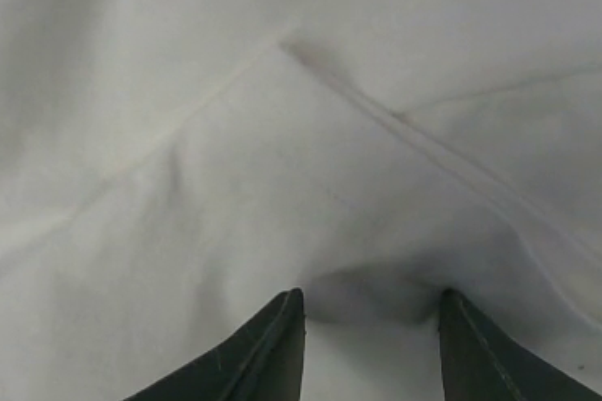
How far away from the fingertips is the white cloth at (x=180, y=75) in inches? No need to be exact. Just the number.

3

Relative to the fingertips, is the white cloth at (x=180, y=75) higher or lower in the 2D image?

higher

